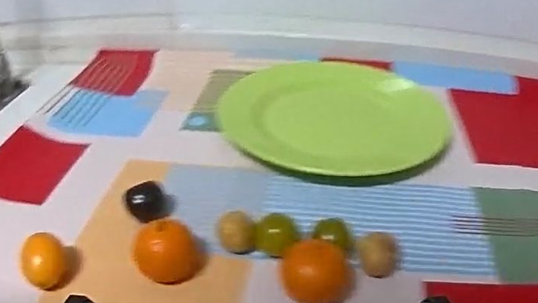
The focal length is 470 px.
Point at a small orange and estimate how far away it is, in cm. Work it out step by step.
Pixel: (166, 255)
Opposite edges: (135, 262), (196, 241)
Size in the image = √((196 − 135)² + (262 − 241)²) = 65 px
Actual size ≈ 4.0 cm
Distance = focal length × actual size / size in the image = 470 × 4.0 / 65 = 28.9 cm
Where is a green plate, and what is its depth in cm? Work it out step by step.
Pixel: (336, 120)
Opposite edges: (215, 114), (450, 125)
Size in the image = √((450 − 215)² + (125 − 114)²) = 235 px
Actual size ≈ 22.0 cm
Distance = focal length × actual size / size in the image = 470 × 22.0 / 235 = 44.0 cm
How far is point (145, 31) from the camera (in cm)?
57.8
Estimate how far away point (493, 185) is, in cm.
36.8
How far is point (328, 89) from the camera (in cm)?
50.2
